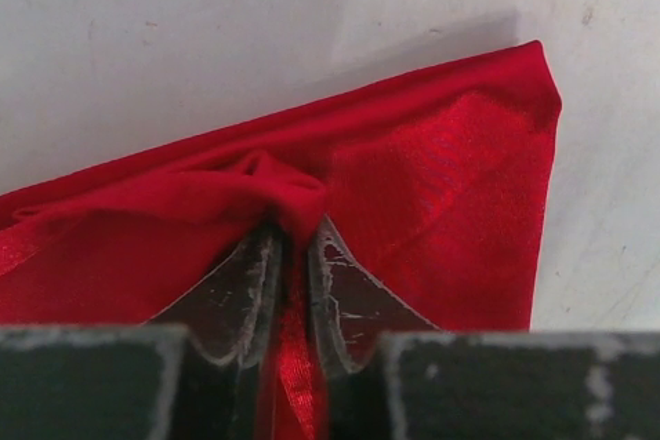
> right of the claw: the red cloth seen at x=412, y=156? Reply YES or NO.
YES
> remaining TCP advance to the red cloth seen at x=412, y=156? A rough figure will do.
0.02 metres forward.
